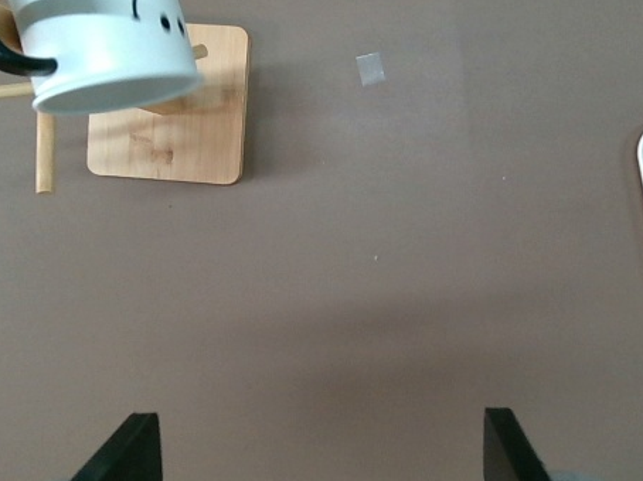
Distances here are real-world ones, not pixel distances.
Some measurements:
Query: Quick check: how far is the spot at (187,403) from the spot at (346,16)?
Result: 43 centimetres.
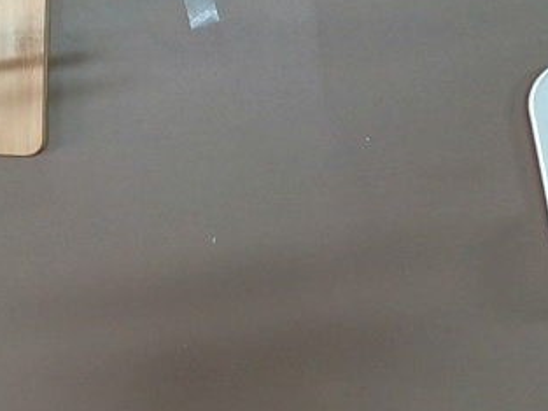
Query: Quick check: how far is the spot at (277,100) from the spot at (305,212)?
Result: 10 centimetres.
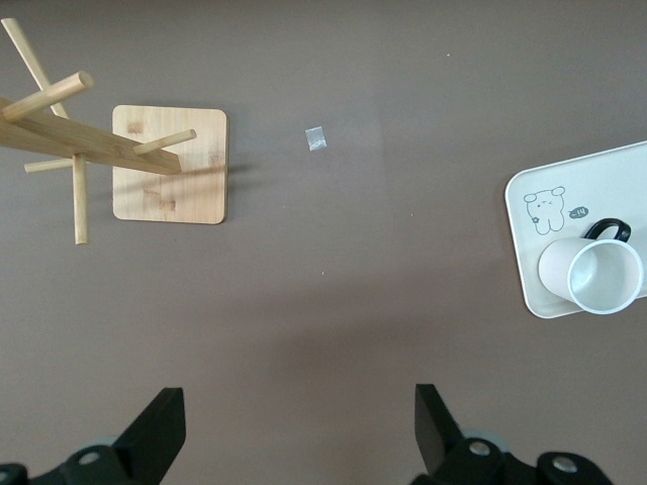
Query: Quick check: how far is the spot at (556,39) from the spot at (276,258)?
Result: 49 centimetres.
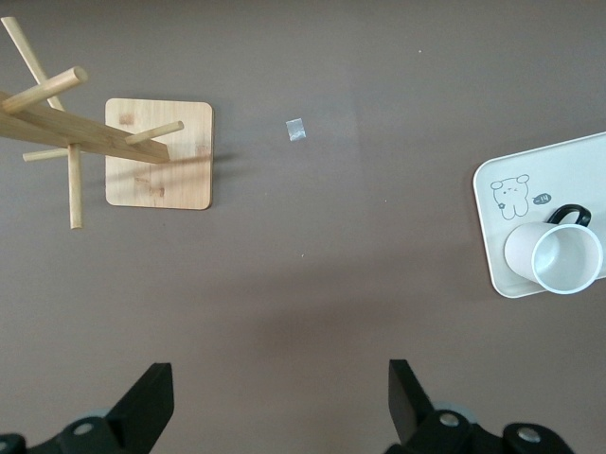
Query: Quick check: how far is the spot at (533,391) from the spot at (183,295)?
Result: 58 centimetres.
